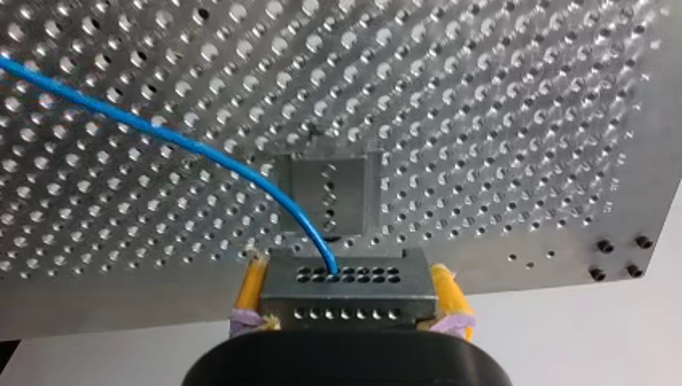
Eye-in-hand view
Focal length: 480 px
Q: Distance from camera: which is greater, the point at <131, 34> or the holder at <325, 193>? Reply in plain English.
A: Farther: the point at <131, 34>
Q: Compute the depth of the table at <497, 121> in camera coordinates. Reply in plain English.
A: It's roughly 307mm from the lens.
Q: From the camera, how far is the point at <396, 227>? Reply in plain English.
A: That's 350mm.
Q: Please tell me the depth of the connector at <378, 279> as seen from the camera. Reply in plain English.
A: Roughly 119mm.
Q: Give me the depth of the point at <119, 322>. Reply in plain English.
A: The point at <119, 322> sits about 390mm away.
